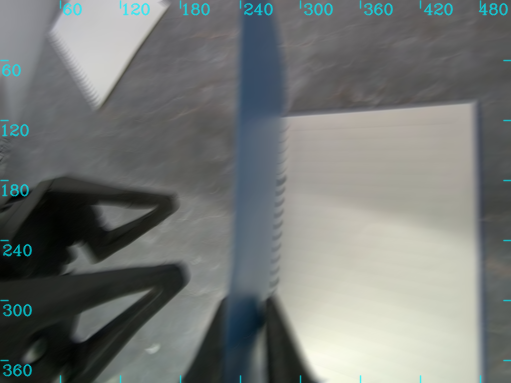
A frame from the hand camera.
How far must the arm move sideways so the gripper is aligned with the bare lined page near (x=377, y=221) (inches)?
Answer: Right by 4 inches
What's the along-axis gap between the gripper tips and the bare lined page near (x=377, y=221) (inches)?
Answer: 3 inches
